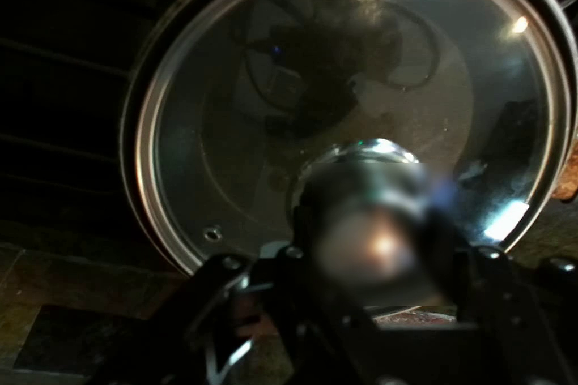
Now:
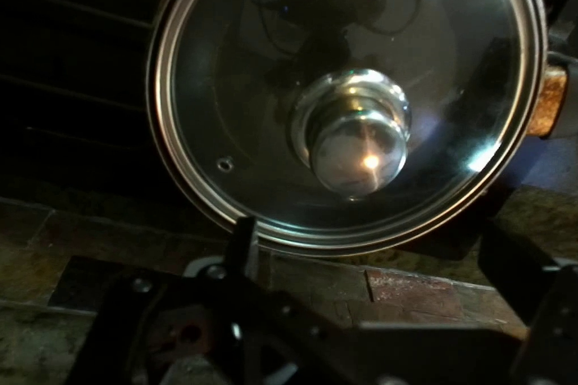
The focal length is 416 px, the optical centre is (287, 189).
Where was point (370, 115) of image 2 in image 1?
[384, 195]
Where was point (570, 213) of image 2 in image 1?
[576, 251]
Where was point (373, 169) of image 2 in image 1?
[385, 253]
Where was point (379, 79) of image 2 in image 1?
[392, 149]
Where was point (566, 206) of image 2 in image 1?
[571, 244]
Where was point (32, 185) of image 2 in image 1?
[0, 224]
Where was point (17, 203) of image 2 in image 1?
out of view
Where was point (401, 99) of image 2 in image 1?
[416, 170]
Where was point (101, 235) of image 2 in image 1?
[76, 278]
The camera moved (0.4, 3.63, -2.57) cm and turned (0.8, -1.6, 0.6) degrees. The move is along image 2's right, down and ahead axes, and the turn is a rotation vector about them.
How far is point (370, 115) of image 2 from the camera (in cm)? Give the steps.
Match in image 1: (384, 195)
Lens distortion: small
With the camera's turn undone = (384, 195) rotated by (-0.8, 1.6, -0.6) degrees = (396, 200)
Shift in y = 200 - 115 = 85 px
Pixels from centre = 200 - 189 = 11 px
Depth = (focal length * move down - pixels from centre * move ahead) / shift = (416 * 3.63 - 11 * (-2.57)) / 85 = (1510.08 - (-28.27)) / 85 = 1538.35 / 85 = 18.1 cm
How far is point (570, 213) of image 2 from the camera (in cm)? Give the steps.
Match in image 1: (576, 251)
Lens distortion: small
With the camera's turn undone = (576, 251) rotated by (-0.8, 1.6, -0.6) degrees = (595, 255)
Shift in y = 255 - 213 = 42 px
Pixels from centre = 255 - 189 = 66 px
Depth = (focal length * move down - pixels from centre * move ahead) / shift = (416 * 3.63 - 66 * (-2.57)) / 42 = (1510.08 - (-169.62)) / 42 = 1679.7 / 42 = 40.0 cm
